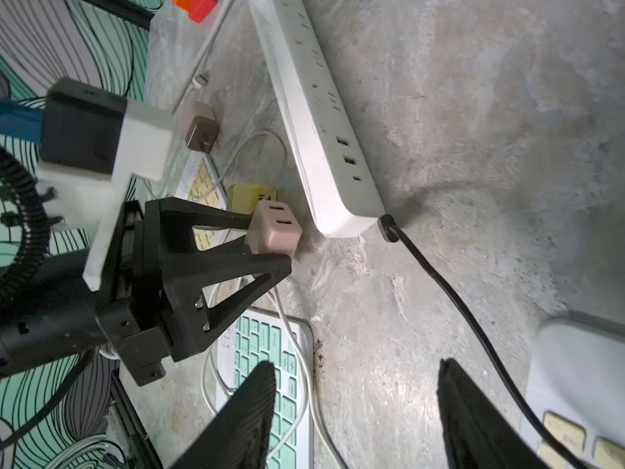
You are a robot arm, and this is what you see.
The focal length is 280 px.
- jaw alignment to the white power strip seen at (315, 116): 0.024 m left, 0.059 m up
- the yellow adapter seen at (246, 198) vs the pink adapter seen at (275, 230) nearest fingers: the pink adapter
- forward TCP travel left to the white power strip seen at (315, 116): 0.122 m
